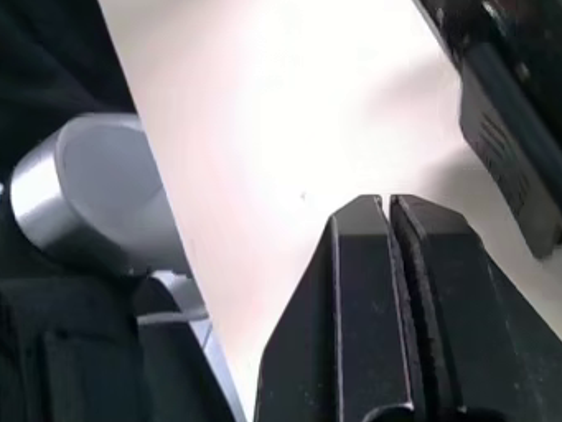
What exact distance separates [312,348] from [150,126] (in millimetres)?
139

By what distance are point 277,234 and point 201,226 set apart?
2.4 centimetres

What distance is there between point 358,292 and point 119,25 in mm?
171

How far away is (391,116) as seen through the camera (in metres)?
0.150

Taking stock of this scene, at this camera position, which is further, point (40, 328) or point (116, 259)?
point (116, 259)

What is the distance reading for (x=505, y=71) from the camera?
90 mm

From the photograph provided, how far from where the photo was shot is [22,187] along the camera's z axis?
0.388 m

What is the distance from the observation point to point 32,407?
25.6 cm

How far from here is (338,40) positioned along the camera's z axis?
0.537ft

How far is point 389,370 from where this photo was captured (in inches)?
2.46

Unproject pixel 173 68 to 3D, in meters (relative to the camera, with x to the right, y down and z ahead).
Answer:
(-0.032, -0.043, 0.194)

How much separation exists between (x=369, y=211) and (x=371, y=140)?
0.229ft

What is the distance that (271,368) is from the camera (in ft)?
0.217

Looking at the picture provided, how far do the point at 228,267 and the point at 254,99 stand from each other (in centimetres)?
4.6

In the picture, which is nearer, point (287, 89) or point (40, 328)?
point (287, 89)

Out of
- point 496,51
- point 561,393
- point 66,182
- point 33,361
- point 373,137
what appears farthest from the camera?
point 66,182

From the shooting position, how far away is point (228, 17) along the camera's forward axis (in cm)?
18.6

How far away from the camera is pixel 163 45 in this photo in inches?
7.81

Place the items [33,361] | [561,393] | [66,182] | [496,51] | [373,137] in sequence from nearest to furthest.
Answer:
[561,393] < [496,51] < [373,137] < [33,361] < [66,182]

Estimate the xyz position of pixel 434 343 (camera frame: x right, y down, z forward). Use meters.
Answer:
(0.015, 0.013, 0.065)

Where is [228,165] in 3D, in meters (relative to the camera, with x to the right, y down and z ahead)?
(-0.014, -0.012, 0.173)

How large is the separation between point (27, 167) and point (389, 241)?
358 mm

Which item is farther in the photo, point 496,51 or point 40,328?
point 40,328
